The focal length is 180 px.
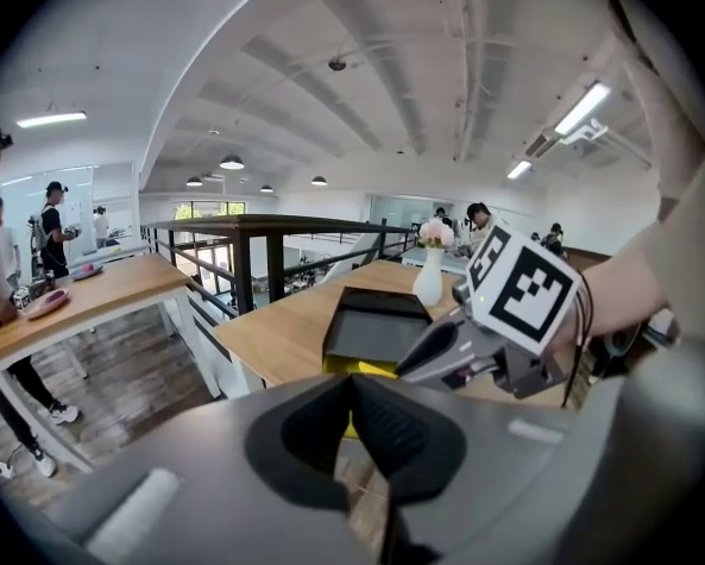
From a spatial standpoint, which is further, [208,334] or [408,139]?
[408,139]

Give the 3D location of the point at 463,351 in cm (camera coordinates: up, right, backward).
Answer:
(-6.1, 9.9, -14.2)

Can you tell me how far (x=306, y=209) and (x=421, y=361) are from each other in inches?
290.80

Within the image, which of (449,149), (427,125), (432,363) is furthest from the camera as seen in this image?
(449,149)

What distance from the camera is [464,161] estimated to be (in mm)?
4554

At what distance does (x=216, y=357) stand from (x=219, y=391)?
254 mm

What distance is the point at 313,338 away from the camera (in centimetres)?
38.8

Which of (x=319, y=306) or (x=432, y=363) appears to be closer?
(x=432, y=363)

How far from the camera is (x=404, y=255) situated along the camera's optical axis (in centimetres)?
196.3

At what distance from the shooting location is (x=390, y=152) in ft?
17.251

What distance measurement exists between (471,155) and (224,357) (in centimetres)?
691.8

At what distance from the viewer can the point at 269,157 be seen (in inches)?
211.73

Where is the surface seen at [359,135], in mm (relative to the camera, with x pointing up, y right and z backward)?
(4169, 236, -4256)

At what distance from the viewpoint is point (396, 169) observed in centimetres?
539.3

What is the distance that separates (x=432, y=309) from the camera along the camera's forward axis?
595 millimetres

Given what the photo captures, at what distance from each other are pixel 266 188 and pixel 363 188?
12.235ft

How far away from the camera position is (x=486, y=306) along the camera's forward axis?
10.8cm

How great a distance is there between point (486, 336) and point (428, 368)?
62mm

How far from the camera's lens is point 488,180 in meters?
4.471

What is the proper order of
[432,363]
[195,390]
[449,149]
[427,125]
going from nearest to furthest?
[432,363]
[195,390]
[427,125]
[449,149]

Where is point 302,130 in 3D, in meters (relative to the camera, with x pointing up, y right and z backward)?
(4.380, -1.386, -4.139)

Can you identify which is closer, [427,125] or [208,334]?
[208,334]

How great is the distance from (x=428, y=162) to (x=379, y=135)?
1.792m
